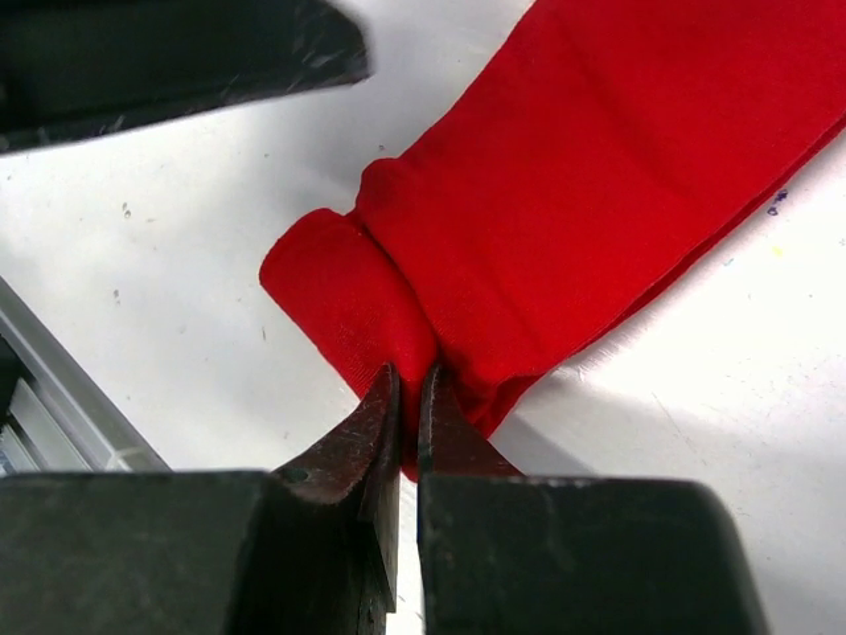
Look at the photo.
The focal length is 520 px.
Given the gripper's current pointing direction, how far ahead of the fingertips is the short roll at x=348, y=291?
a) 12cm
b) 7cm
c) 4cm
d) 2cm
Answer: d
State the lateral offset of the short roll with respect to the gripper tips. (Unit: cm)
Answer: Left 2cm.
